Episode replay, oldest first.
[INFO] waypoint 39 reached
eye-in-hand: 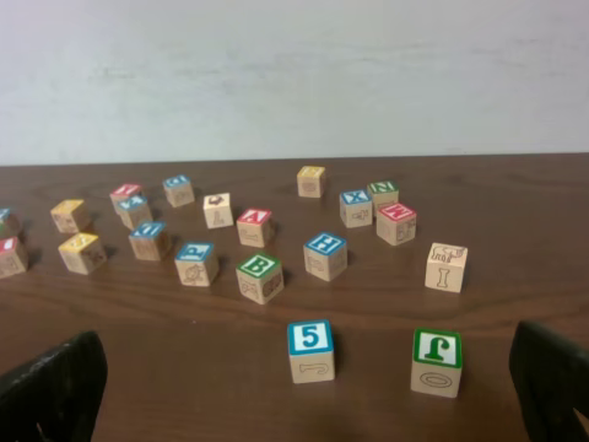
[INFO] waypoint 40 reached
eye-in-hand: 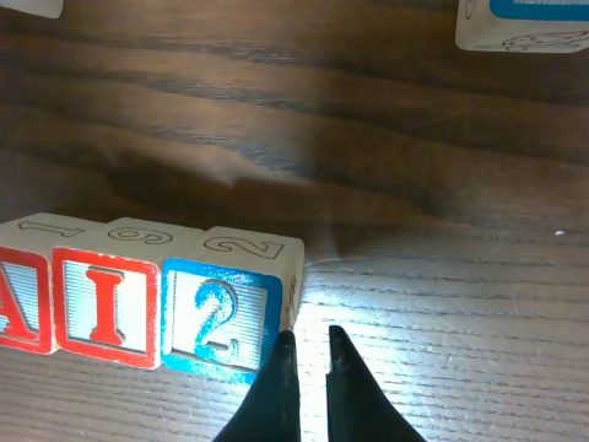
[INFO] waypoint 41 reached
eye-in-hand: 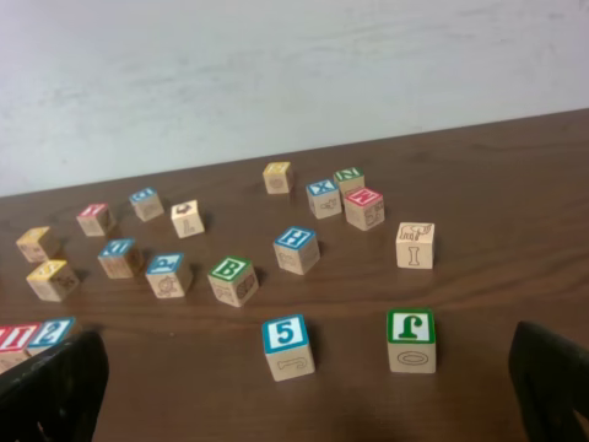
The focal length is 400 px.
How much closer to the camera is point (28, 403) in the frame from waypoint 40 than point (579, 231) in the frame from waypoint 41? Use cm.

19.7

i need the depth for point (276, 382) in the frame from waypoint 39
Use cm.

28.6

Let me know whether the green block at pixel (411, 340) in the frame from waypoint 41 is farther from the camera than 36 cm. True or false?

false

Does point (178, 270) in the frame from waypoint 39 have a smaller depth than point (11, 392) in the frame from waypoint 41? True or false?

false

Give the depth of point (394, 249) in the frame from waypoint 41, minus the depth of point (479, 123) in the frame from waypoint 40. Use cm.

27.5

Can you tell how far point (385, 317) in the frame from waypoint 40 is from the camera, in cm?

11.9

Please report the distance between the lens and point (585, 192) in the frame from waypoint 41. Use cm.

39.5

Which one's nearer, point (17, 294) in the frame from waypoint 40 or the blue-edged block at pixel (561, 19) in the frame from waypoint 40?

blue-edged block at pixel (561, 19) in the frame from waypoint 40

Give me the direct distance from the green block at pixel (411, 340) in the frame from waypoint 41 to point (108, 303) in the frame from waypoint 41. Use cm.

29.3

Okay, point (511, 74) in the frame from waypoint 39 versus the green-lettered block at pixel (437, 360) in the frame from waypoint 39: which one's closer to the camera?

green-lettered block at pixel (437, 360) in the frame from waypoint 39

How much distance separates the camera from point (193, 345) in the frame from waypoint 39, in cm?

32.3

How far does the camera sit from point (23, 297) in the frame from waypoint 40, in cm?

10.3

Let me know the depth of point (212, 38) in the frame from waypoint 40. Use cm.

10.9

